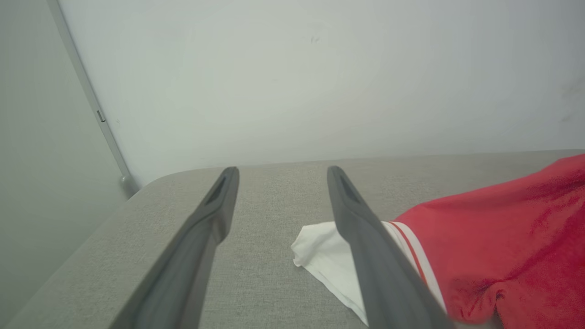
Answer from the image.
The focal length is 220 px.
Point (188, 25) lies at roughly 551 mm from the camera.
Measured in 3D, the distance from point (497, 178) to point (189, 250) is 492 mm.
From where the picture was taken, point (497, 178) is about 370 mm away.
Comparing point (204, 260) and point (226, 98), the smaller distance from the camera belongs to point (204, 260).
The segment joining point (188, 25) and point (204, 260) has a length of 650 mm.
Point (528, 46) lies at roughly 533 mm from the camera.
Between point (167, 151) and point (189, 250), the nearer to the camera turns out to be point (189, 250).
